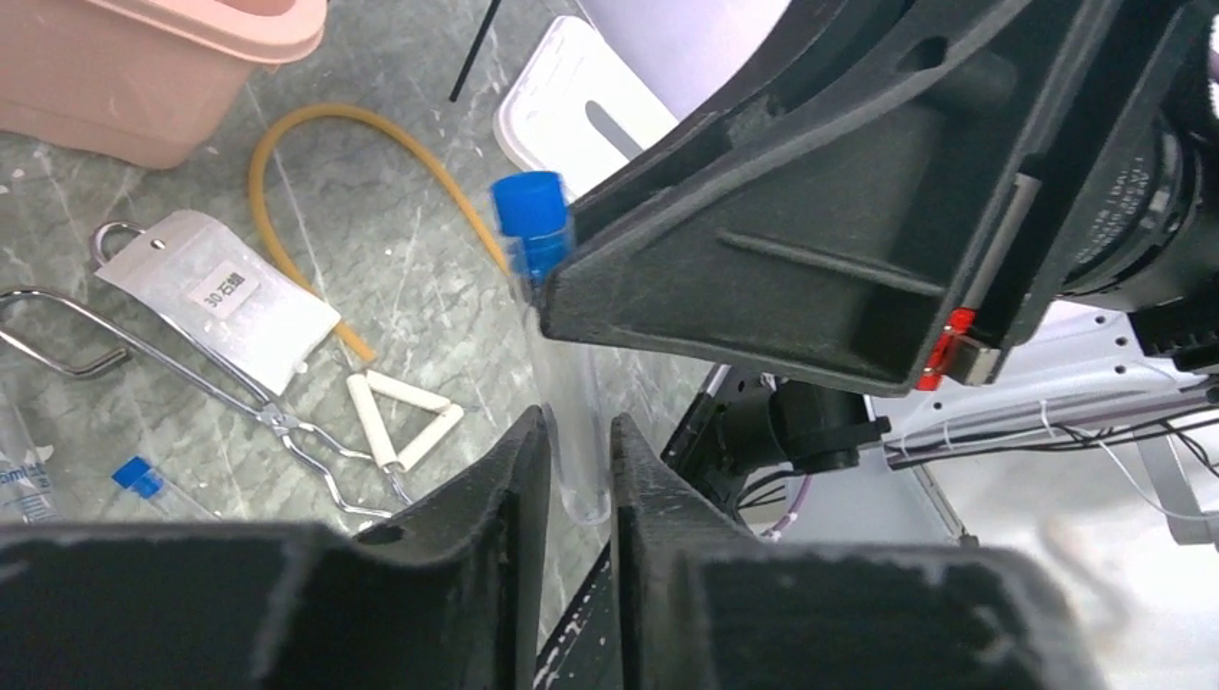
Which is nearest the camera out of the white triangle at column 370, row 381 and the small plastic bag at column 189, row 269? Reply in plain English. I'd say the small plastic bag.
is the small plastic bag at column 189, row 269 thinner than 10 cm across Yep
